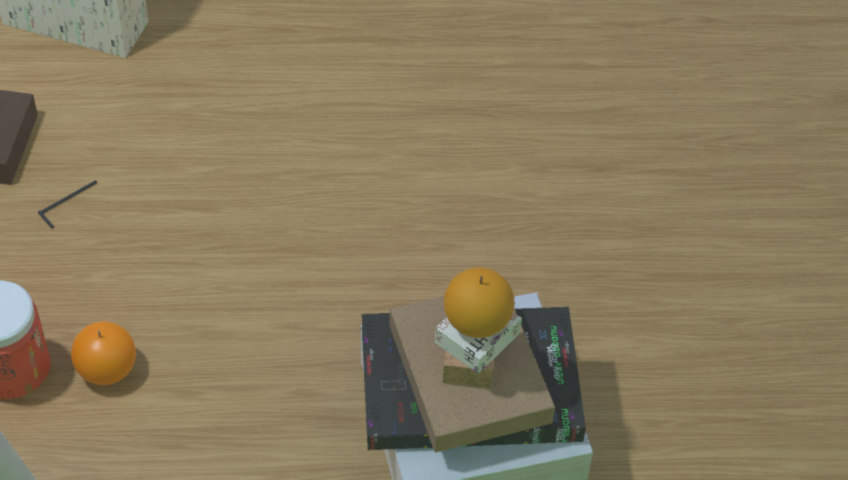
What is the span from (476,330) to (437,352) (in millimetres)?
100

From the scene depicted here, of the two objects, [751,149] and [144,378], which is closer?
[144,378]

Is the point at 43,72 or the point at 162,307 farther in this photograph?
the point at 43,72

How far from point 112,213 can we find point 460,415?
503 mm

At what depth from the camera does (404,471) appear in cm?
159.0

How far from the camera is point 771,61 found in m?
2.017

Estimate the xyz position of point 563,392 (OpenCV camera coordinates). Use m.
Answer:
(0.131, 0.144, 1.619)

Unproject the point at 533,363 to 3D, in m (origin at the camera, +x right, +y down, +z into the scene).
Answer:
(0.102, 0.115, 1.603)

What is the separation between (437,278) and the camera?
1810 mm

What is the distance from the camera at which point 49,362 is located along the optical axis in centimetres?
172.0

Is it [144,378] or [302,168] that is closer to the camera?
[144,378]

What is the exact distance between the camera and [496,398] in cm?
157.9

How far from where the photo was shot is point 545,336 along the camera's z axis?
1.658m

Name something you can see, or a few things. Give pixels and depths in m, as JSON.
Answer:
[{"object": "box", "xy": [463, 404], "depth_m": 1.574}]

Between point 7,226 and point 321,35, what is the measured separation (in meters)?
0.437

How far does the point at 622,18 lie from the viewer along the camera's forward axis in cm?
205.4

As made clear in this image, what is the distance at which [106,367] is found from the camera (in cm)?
167.9

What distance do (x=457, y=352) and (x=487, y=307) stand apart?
7.0cm
